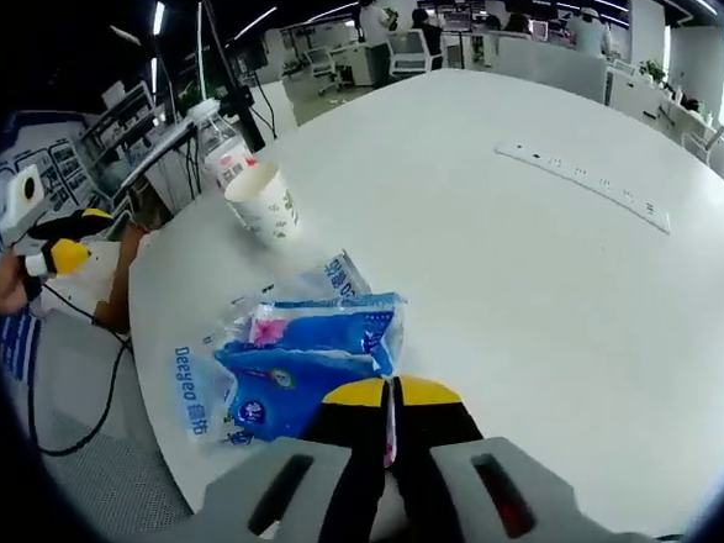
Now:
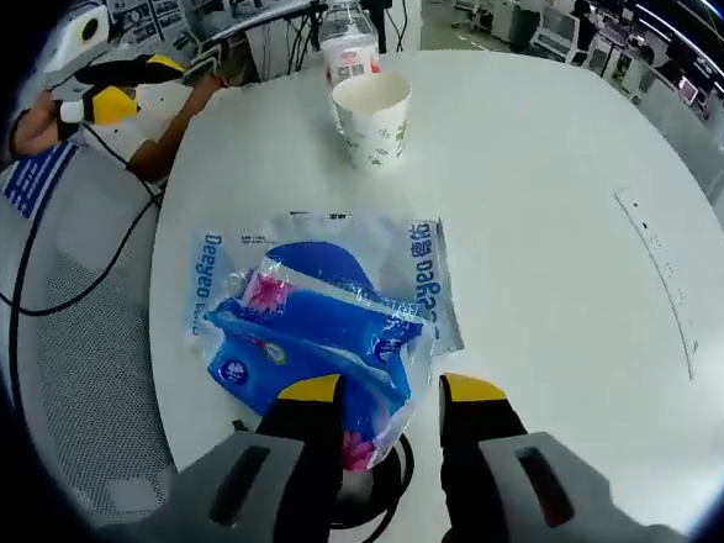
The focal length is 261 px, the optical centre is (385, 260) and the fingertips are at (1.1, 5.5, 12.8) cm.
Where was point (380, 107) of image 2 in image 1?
[261, 188]
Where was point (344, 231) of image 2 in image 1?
[278, 295]
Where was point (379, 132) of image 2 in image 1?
[269, 209]
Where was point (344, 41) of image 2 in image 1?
[219, 150]
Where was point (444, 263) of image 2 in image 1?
[360, 279]
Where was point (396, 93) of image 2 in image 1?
[271, 172]
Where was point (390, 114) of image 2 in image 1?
[271, 190]
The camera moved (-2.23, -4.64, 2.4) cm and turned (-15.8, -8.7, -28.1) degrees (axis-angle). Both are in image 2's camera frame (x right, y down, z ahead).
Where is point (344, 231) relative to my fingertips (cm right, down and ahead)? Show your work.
Same point in image 1: (278, 295)
Lens distortion: small
Corrected for the turn = (278, 295) rotated by (15.8, 8.7, 28.1) degrees = (332, 181)
Shift in y = 181 - 231 = -50 px
Pixels from centre = 181 - 260 = -79 px
Depth = (focal length * move down - pixels from centre * move ahead) / shift = (261 * (-4.64) - (-79) * 2.4) / (-50) = (-1211.04 - (-189.6)) / (-50) = -1021.44 / (-50) = 20.4 cm
Right of the camera = (x - centre x) * depth / focal length = (344 - 385) * 20.4 / 261 = -3.2 cm
Down from the camera = (y - centre y) * depth / focal length = (231 - 260) * 20.4 / 261 = -2.3 cm
From the fingertips = (right, down, depth) - fingertips = (-3.2, -2.3, 20.4) - (1.1, 5.5, 12.8) = (-4.3, -7.8, 7.6) cm
Would closing now pinch that exact spot? no
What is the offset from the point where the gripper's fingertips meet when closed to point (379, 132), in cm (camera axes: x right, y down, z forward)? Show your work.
Same point in image 1: (269, 209)
Lens distortion: small
Corrected for the turn = (269, 209) rotated by (15.8, 8.7, 28.1) degrees = (359, 90)
Shift in y = 90 - 132 = -42 px
Pixels from centre = 90 - 260 = -170 px
Depth = (focal length * move down - pixels from centre * move ahead) / shift = (261 * (-4.64) - (-170) * 2.4) / (-42) = (-1211.04 - (-408)) / (-42) = -803.04 / (-42) = 19.1 cm
Right of the camera: about -0.5 cm
Down from the camera: about -10.2 cm
From the fingertips = (right, down, depth) - fingertips = (-0.5, -10.2, 19.1) - (1.1, 5.5, 12.8) = (-1.6, -15.7, 6.3) cm
Would closing now pinch that exact spot? no
